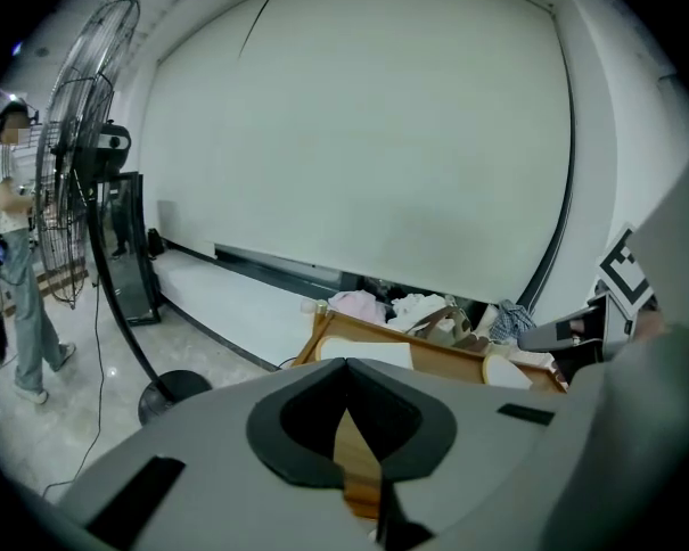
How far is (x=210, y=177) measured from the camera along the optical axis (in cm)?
71.2

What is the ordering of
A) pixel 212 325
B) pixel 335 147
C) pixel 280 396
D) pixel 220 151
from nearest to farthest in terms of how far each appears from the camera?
pixel 280 396
pixel 335 147
pixel 220 151
pixel 212 325

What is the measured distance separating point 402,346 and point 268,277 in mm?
926

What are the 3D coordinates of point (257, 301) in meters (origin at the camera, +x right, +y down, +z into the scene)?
(-0.460, 0.137, 0.851)

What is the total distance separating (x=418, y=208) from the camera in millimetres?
596

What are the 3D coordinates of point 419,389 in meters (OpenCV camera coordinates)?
(0.034, 0.051, 0.065)

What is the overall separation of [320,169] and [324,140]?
0.379 ft

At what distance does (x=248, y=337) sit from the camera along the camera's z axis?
31.77 inches

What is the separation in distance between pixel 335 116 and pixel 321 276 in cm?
81.7

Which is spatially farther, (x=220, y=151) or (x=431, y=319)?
(x=220, y=151)

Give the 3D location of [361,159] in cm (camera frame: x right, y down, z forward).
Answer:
(6.4, -43.2, 56.7)

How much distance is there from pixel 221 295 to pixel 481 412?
42.69 inches

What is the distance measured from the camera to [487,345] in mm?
440

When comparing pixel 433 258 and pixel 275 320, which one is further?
pixel 275 320

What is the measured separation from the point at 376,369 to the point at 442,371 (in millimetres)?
287

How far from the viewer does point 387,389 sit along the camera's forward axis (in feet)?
0.223

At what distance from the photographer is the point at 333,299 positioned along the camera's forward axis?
0.762 m

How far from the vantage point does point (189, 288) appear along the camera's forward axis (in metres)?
0.830

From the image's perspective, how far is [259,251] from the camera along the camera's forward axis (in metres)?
0.807

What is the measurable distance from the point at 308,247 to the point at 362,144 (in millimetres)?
476

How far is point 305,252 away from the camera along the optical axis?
2.482 feet

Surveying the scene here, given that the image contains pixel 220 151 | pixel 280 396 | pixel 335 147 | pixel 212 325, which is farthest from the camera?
pixel 212 325
